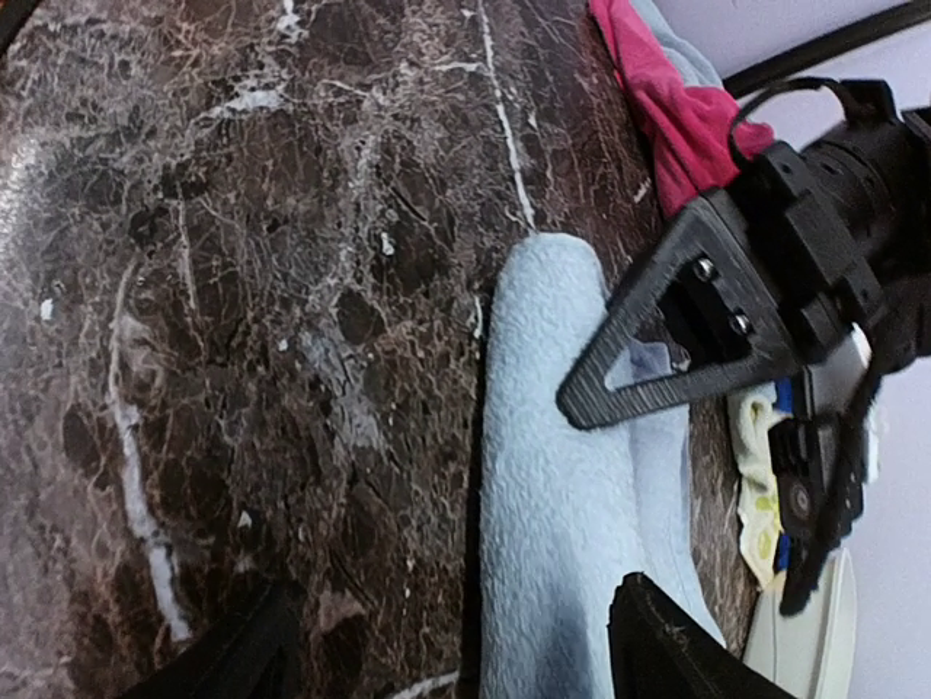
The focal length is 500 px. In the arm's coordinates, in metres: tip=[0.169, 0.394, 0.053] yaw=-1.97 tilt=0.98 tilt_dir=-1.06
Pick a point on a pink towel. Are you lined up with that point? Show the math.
Pink towel: at (684, 120)
Where the gripper would land if lowered vertically: (342, 572)
Error right in the picture ≈ 0.203 m
Error up in the picture ≈ 0.249 m
Picture right, in the arm's axes = (cos(yaw), sin(yaw)) = (cos(-1.97), sin(-1.97)) = (-0.389, -0.921)
Picture up, in the arm's axes = (-sin(yaw), cos(yaw)) = (0.921, -0.389)
Move = error right × picture right + error up × picture up = 0.203 × (-0.389, -0.921) + 0.249 × (0.921, -0.389) = (0.150, -0.284) m
New position = tip + move = (0.169, 0.394) + (0.150, -0.284) = (0.319, 0.110) m
Length of the move = √(0.150² + (-0.284)²) = 0.321 m
Lined up (within 0.02 m)? 0.321 ≥ 0.02, so no
